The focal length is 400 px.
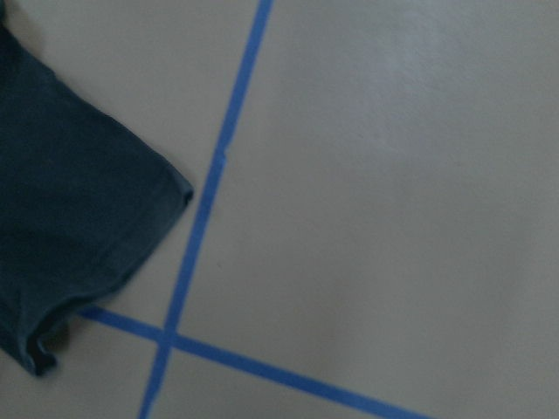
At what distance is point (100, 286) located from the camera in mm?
283

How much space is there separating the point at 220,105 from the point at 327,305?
15.8 cm

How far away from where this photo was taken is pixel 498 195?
266 mm

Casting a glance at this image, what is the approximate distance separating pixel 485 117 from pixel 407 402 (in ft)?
0.642

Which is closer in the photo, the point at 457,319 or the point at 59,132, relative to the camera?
the point at 457,319

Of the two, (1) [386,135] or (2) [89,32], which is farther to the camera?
(2) [89,32]

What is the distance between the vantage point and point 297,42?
28.7cm

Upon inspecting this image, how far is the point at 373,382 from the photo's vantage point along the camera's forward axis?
265mm

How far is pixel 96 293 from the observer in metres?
0.282

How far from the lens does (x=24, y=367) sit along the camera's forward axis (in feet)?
0.932

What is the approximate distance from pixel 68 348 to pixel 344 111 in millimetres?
255

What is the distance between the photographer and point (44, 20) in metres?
0.305

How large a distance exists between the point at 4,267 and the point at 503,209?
0.347 metres

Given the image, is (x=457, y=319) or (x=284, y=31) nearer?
(x=457, y=319)

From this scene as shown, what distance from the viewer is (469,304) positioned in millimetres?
263

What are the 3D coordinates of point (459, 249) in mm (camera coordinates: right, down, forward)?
(118, 27, 266)

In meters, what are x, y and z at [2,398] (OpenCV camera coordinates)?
(-0.198, 0.135, 0.285)

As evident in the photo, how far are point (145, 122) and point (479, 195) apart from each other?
237mm

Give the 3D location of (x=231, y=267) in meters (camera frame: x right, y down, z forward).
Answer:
(-0.034, 0.041, 0.278)

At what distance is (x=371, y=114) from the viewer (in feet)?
0.915

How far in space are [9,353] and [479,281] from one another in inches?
12.90
